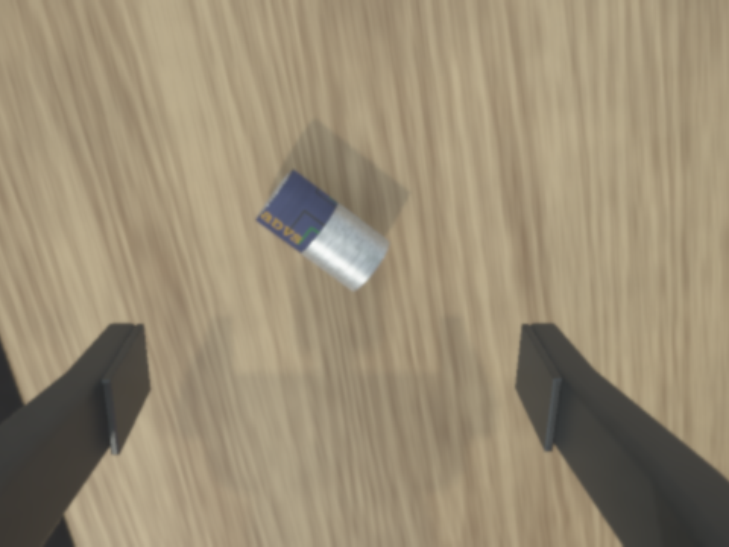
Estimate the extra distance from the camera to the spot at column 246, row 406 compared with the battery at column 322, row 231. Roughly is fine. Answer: by 5cm
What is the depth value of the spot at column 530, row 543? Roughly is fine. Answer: About 36cm from the camera.
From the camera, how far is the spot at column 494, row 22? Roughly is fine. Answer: 28cm or so.
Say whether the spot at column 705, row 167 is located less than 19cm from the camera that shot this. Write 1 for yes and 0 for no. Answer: 0
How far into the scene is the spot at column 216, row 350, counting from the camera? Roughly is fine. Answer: Around 32cm.
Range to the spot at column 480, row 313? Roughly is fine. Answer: Roughly 32cm from the viewpoint.
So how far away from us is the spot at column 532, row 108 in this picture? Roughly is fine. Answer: Depth: 29cm.
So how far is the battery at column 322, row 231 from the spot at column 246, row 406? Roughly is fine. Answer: Around 10cm.
